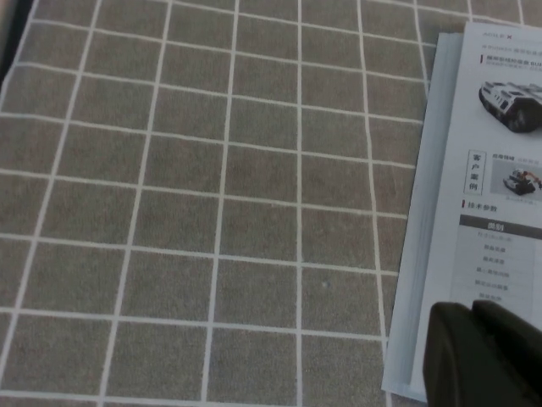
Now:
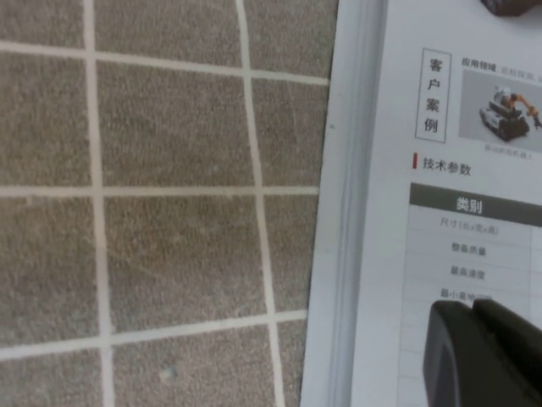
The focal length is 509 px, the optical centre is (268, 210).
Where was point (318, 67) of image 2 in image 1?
[409, 160]
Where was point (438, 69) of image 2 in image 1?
[478, 159]
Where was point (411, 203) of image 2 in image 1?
[460, 224]
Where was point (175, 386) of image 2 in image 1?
[328, 290]
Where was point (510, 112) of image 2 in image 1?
[522, 180]
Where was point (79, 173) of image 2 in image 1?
[292, 197]
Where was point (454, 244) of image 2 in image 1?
[485, 245]
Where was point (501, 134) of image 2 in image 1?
[517, 191]
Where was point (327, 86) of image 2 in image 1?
[414, 169]
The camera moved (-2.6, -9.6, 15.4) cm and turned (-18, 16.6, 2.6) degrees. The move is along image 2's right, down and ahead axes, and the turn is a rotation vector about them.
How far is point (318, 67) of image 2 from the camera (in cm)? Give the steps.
Same point in image 1: (409, 160)
Lens distortion: small
With the camera's turn undone = (409, 160) rotated by (18, -16.6, -2.6) degrees = (256, -12)
Disparity in y = -12 - 67 = -79 px
Pixels from centre = -12 - 210 = -222 px
Depth = (focal length * move down - pixels from centre * move ahead) / disparity = (509 * (-9.6) - (-222) * 15.4) / (-79) = (-4886.4 - (-3418.8)) / (-79) = -1467.6 / (-79) = 18.6 cm
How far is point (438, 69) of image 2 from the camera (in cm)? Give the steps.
Same point in image 1: (478, 159)
Lens distortion: small
With the camera's turn undone = (478, 159) rotated by (18, -16.6, -2.6) degrees = (323, -11)
Disparity in x = 323 - 438 = -115 px
Pixels from centre = 323 - 268 = 55 px
Depth = (focal length * move right - pixels from centre * move ahead) / disparity = (509 * (-2.6) - 55 * 15.4) / (-115) = (-1323.4 - 847) / (-115) = -2170.4 / (-115) = 18.9 cm
